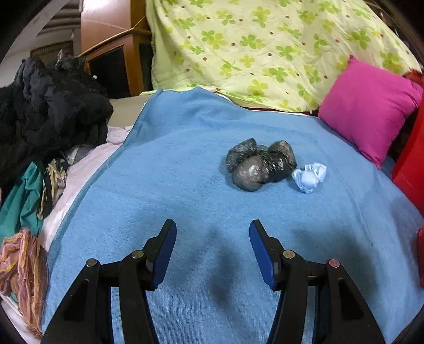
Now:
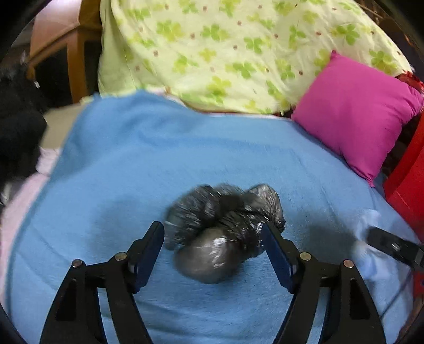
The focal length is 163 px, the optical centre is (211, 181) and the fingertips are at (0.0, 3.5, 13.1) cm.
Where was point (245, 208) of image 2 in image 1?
[272, 150]
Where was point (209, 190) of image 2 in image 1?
[253, 141]
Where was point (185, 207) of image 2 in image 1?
[239, 149]
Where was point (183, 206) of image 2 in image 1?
[238, 148]
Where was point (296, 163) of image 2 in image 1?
[312, 142]
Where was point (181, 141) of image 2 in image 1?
[231, 125]
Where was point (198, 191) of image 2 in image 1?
[246, 142]
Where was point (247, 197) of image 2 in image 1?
[273, 146]
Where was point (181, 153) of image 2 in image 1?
[232, 132]
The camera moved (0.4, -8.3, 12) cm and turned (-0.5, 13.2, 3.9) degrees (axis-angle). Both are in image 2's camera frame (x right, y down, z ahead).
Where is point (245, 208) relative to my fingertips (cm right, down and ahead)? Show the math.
Match in image 1: (272, 150)
Lens distortion: too large to triangulate
Estimated depth: about 14.1 cm
Right of the camera = (x - centre x) * depth / focal length = (245 - 211) * 14.1 / 163 = 2.9 cm
Down from the camera = (y - centre y) * depth / focal length = (208 - 181) * 14.1 / 163 = 2.3 cm
From the fingertips = (right, down, depth) - fingertips = (2.9, 2.3, 14.1) - (0.0, 3.5, 13.1) = (2.9, -1.2, 1.0) cm
Between the fingers? maybe
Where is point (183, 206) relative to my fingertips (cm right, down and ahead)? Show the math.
Match in image 1: (238, 148)
Lens distortion: small
Corrected for the turn = (238, 148) rotated by (0.5, -13.2, -3.9) degrees = (198, 146)
Shift in y = 146 - 206 = -60 px
Pixels from centre = 146 - 181 = -35 px
Depth = (focal length * move down - pixels from centre * move ahead) / shift = (163 * (-8.3) - (-35) * 12) / (-60) = (-1352.9 - (-420)) / (-60) = -932.9 / (-60) = 15.5 cm
Right of the camera = (x - centre x) * depth / focal length = (183 - 211) * 15.5 / 163 = -2.7 cm
Down from the camera = (y - centre y) * depth / focal length = (206 - 181) * 15.5 / 163 = 2.4 cm
From the fingertips = (right, down, depth) - fingertips = (-2.7, 2.4, 15.5) - (0.0, 3.5, 13.1) = (-2.7, -1.1, 2.4) cm
Between the fingers? no
